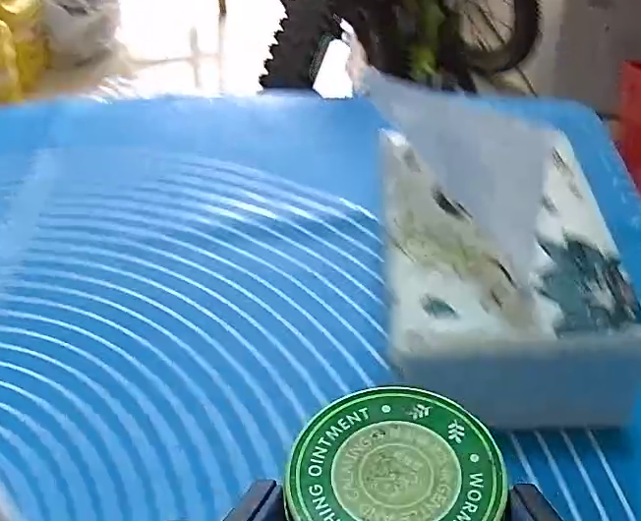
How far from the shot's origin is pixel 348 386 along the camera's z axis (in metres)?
0.28

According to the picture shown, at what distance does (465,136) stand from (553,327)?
67mm

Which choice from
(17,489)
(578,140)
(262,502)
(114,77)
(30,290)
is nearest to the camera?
(262,502)

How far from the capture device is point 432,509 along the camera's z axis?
0.396ft

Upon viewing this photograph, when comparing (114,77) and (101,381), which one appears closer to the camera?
(101,381)

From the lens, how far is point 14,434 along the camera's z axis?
263 mm

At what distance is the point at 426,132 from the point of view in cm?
24.5

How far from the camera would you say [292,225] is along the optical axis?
0.36m

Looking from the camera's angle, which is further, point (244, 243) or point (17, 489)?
point (244, 243)

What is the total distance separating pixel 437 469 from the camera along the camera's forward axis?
0.13 metres

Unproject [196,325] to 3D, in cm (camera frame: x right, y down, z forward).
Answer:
(-5.3, 2.7, 30.7)

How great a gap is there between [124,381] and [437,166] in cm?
14.6

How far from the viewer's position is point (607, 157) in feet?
1.33

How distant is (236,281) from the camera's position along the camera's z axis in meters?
0.33

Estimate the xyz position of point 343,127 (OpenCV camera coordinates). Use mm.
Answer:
(13, -79, 432)

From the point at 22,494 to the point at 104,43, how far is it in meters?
1.55

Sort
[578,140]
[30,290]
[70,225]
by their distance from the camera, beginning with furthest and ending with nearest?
[578,140], [70,225], [30,290]

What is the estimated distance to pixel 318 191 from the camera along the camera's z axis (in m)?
0.38

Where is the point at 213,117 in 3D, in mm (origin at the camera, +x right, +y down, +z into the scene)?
(-66, -88, 447)

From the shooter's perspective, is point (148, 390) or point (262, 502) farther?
point (148, 390)

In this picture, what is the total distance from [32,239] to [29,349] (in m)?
0.08

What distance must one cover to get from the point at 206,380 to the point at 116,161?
0.592 ft

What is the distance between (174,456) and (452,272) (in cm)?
11.8
